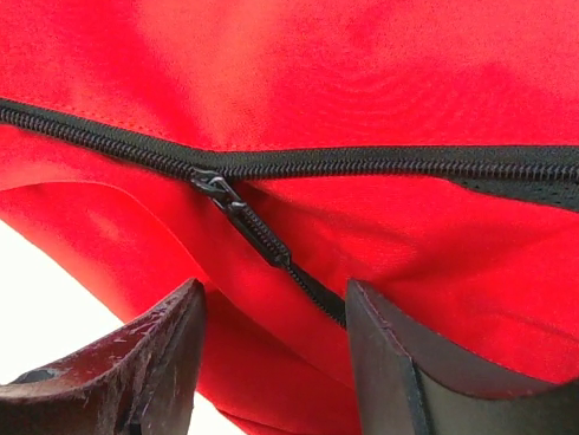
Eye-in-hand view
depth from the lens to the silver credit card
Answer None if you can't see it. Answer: None
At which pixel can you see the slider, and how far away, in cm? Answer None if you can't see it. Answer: column 212, row 183, 12.9 cm
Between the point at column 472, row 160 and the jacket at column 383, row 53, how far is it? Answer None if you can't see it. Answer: around 3.5 cm
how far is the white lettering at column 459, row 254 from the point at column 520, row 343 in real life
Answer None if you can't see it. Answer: None
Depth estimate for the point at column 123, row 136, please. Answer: around 13.3 cm
